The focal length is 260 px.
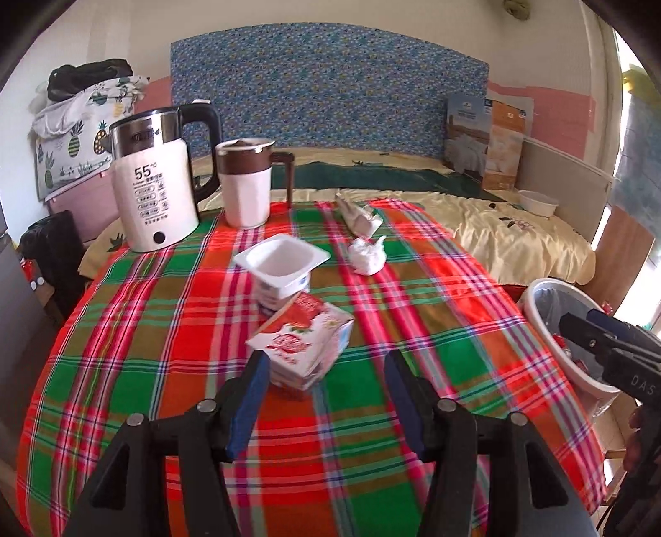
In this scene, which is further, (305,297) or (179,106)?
(179,106)

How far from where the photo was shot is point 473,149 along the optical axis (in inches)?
45.05

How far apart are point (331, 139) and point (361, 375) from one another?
4.746 feet

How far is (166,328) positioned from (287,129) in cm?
138.9

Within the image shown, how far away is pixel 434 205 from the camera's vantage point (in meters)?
0.772

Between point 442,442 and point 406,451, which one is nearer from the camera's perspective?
point 442,442

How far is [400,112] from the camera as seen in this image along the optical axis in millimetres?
1295

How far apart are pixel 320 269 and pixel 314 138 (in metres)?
1.292

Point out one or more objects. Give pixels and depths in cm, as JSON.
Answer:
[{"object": "counter", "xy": [123, 351], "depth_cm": 18.0}, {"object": "yogurt cup", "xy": [282, 268], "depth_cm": 22.8}, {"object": "strawberry milk carton", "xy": [303, 343], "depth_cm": 17.5}]

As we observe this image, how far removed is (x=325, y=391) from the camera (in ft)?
0.582

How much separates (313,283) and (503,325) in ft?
0.735

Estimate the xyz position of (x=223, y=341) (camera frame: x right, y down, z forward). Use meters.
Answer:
(-0.097, 0.064, 0.210)

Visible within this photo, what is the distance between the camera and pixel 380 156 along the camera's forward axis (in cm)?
136.0

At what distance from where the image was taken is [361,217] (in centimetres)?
35.4

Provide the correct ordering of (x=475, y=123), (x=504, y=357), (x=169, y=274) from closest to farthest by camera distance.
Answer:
(x=504, y=357) → (x=169, y=274) → (x=475, y=123)

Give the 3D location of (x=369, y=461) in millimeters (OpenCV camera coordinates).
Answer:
(26, 125, 132)

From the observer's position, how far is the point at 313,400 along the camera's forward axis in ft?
0.559

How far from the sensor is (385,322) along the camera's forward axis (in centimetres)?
24.0
